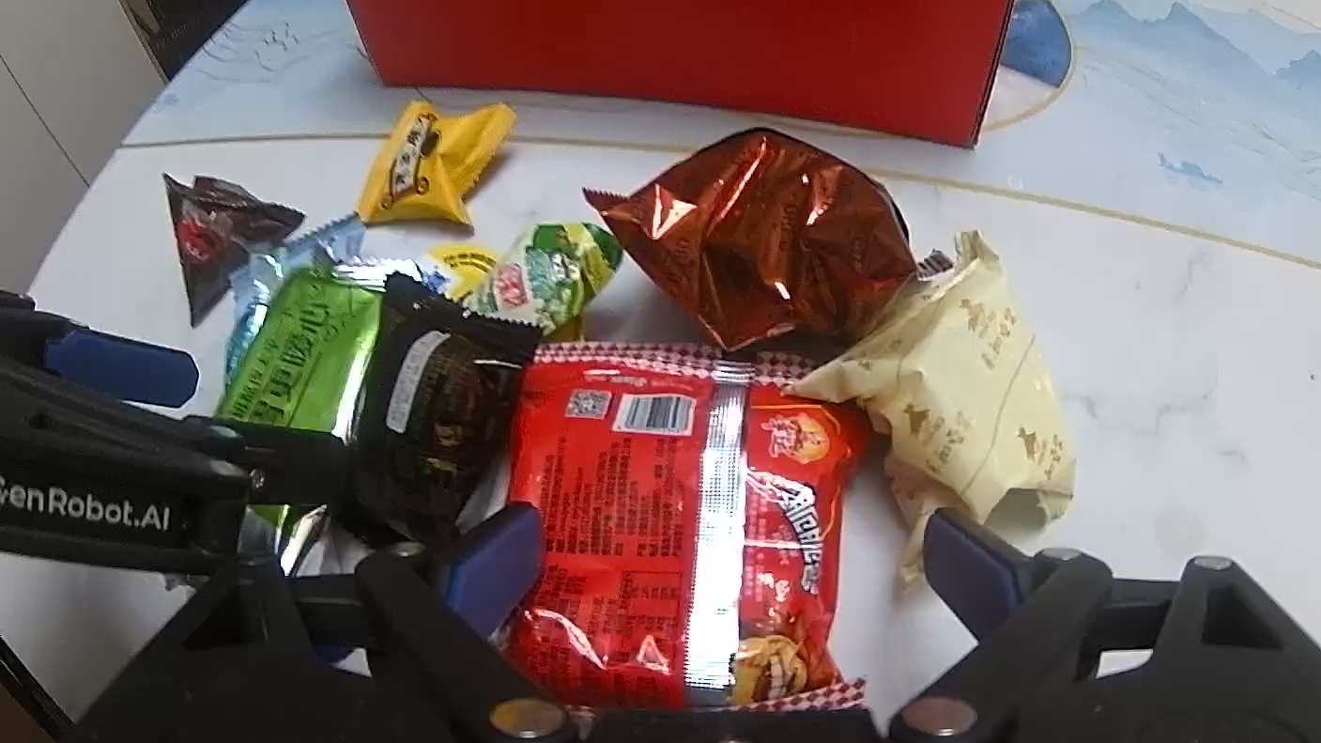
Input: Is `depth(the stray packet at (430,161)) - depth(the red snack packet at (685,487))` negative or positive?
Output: positive
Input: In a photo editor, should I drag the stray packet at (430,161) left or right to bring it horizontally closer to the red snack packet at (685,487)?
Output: right
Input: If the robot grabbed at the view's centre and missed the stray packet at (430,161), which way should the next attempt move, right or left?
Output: left
